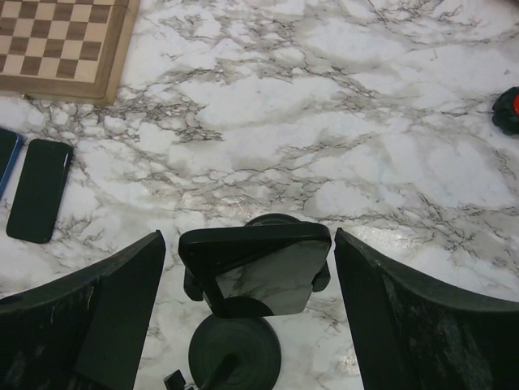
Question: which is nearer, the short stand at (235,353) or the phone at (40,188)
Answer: The short stand

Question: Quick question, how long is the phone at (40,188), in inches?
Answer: 5.7 inches

